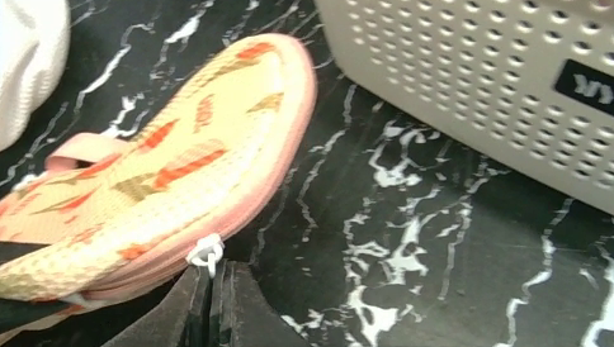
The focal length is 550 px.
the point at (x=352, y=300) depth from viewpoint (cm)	29.8
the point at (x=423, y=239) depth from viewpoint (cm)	30.5
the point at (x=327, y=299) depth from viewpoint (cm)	30.0
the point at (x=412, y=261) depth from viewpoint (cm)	30.1
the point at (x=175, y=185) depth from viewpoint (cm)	14.7
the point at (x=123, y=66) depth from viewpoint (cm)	40.0
